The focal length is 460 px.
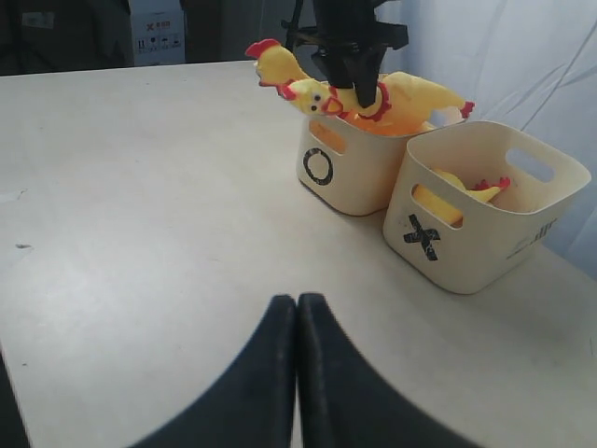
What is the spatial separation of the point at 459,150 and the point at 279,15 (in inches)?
45.69

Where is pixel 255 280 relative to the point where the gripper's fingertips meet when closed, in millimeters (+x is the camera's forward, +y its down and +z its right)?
(424, 57, -51)

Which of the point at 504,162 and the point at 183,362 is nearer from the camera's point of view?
the point at 183,362

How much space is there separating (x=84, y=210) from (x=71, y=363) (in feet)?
0.751

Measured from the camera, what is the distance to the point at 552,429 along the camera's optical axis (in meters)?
0.451

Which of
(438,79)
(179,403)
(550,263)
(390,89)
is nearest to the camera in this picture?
(179,403)

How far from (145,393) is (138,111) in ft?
1.825

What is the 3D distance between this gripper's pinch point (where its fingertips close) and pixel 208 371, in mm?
354

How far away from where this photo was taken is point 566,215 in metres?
0.807

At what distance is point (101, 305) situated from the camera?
18.90 inches

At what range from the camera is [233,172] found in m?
0.725

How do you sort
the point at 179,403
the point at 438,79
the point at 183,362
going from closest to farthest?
the point at 179,403 < the point at 183,362 < the point at 438,79

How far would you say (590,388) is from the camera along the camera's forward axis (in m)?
0.499

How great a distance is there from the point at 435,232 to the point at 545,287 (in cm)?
19.8

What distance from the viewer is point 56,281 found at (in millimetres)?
495

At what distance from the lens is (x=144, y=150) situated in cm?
73.1

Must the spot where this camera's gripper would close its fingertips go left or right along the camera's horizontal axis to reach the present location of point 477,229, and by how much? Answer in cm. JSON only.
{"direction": "right", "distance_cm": 20.0}

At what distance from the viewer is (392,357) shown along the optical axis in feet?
1.604

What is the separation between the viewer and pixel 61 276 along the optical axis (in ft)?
1.647

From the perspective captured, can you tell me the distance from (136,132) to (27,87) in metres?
0.239

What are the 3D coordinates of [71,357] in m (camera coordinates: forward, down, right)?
(0.429, 0.142, -0.208)

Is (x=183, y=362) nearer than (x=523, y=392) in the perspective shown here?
Yes

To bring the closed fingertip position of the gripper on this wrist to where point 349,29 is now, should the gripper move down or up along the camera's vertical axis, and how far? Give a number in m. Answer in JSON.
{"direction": "up", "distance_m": 0.216}

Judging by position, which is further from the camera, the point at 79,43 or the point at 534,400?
the point at 79,43

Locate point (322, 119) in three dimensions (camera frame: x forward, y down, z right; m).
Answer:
(0.617, -0.114, 0.034)

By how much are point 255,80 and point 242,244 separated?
0.553 meters

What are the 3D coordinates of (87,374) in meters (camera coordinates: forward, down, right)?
(0.418, 0.154, -0.189)
